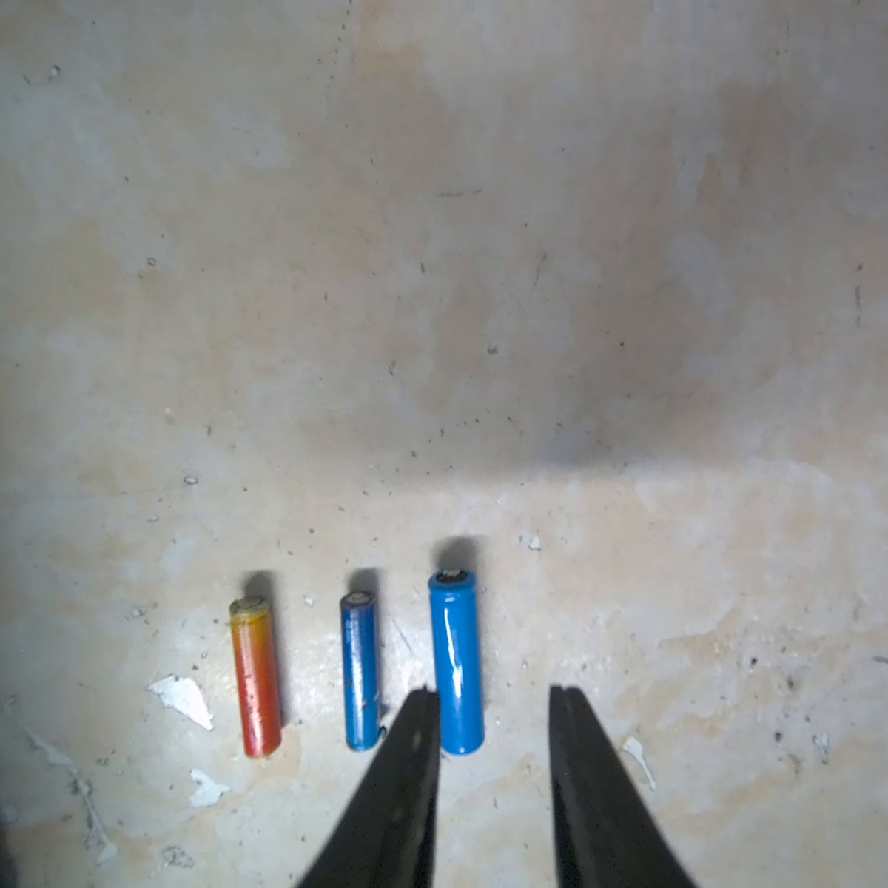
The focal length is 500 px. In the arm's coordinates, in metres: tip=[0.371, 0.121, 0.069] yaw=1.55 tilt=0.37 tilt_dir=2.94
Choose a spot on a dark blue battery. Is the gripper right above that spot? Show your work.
Dark blue battery: pixel (357, 605)
Going straight down, the gripper lands at: (462, 613)
Gap right in the picture ~ -0.030 m
Gap up in the picture ~ 0.001 m
Picture right, in the arm's axes = (cos(yaw), sin(yaw)) = (cos(1.55), sin(1.55)) = (0.021, 1.000)
Picture up, in the arm's axes = (-sin(yaw), cos(yaw)) = (-1.000, 0.021)
Move = gap right * picture right + gap up * picture up = -0.030 * (0.021, 1.000) + 0.001 * (-1.000, 0.021) = (-0.002, -0.030) m
New position = tip + move = (0.371, 0.121) + (-0.002, -0.030) = (0.369, 0.091) m
Length of the move = sqrt((-0.002)**2 + (-0.030)**2) = 0.030 m
Lined up (within 0.02 m)? 0.030 >= 0.02, so no
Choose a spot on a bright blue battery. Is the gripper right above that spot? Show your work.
Bright blue battery: pixel (451, 584)
Going straight down, the gripper lands at: (462, 613)
Gap right in the picture ~ -0.003 m
Gap up in the picture ~ 0.007 m
Picture right, in the arm's axes = (cos(yaw), sin(yaw)) = (cos(1.55), sin(1.55)) = (0.021, 1.000)
Picture up, in the arm's axes = (-sin(yaw), cos(yaw)) = (-1.000, 0.021)
Move = gap right * picture right + gap up * picture up = -0.003 * (0.021, 1.000) + 0.007 * (-1.000, 0.021) = (-0.007, -0.003) m
New position = tip + move = (0.371, 0.121) + (-0.007, -0.003) = (0.364, 0.118) m
Length of the move = sqrt((-0.007)**2 + (-0.003)**2) = 0.008 m
Lined up (within 0.02 m)? 0.008 < 0.02, so yes
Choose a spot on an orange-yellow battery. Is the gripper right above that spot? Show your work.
Orange-yellow battery: pixel (254, 649)
Going straight down, the gripper lands at: (462, 613)
Gap right in the picture ~ -0.059 m
Gap up in the picture ~ -0.009 m
Picture right, in the arm's axes = (cos(yaw), sin(yaw)) = (cos(1.55), sin(1.55)) = (0.021, 1.000)
Picture up, in the arm's axes = (-sin(yaw), cos(yaw)) = (-1.000, 0.021)
Move = gap right * picture right + gap up * picture up = -0.059 * (0.021, 1.000) + (-0.009) * (-1.000, 0.021) = (0.008, -0.059) m
New position = tip + move = (0.371, 0.121) + (0.008, -0.059) = (0.379, 0.062) m
Length of the move = sqrt(0.008**2 + (-0.059)**2) = 0.060 m
Lined up (within 0.02 m)? 0.060 >= 0.02, so no
